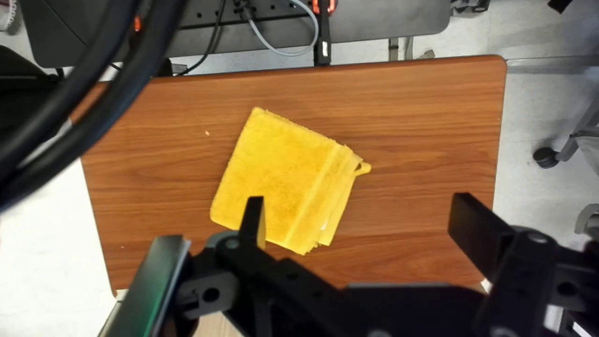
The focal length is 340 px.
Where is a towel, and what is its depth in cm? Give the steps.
Location: (281, 169)
Edge pixels: (229, 161), (343, 212)
Apparent size = sqrt((343 - 229)^2 + (212 - 161)^2) = 125 px
Real size ≈ 18.1 cm
Distance = focal length * real size / apparent size = 340 * 18.1 / 125 = 49.2 cm
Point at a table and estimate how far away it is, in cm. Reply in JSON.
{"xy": [412, 126], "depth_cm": 49.0}
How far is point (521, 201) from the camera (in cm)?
136.7
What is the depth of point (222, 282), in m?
0.112
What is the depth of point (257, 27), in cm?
49.1
